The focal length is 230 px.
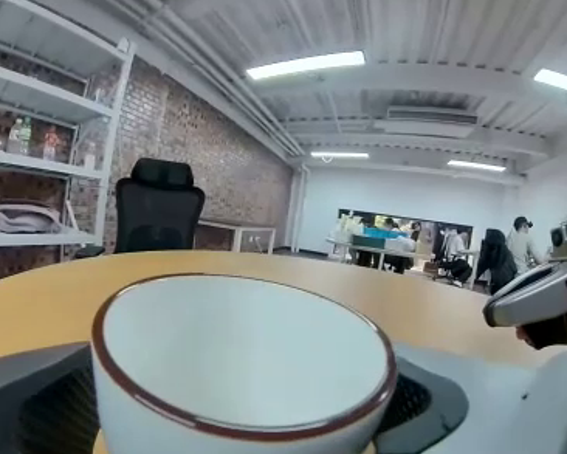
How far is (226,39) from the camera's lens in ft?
7.24

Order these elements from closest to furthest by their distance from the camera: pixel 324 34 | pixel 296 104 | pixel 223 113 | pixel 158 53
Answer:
pixel 158 53
pixel 324 34
pixel 223 113
pixel 296 104

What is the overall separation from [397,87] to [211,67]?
210.9 cm

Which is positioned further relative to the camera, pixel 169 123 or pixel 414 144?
pixel 414 144

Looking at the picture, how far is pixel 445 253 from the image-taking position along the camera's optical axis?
4.66 metres

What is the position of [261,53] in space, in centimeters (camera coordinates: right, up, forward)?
(-19.1, 212.5, 249.4)

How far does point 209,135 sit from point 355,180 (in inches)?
138.83

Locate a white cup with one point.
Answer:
(243, 397)

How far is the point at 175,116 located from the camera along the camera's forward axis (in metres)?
2.26

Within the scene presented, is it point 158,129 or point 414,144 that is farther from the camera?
point 414,144

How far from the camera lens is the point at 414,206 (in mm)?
5004

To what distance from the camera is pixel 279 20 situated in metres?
1.94

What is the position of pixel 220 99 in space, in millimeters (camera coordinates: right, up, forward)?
(-812, 1776, 2933)

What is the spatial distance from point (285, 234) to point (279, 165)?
1.67 meters

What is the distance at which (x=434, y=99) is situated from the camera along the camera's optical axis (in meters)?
3.02

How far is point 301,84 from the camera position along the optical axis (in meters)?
2.83

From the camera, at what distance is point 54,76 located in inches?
40.11

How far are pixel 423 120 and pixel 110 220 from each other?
160.30 inches
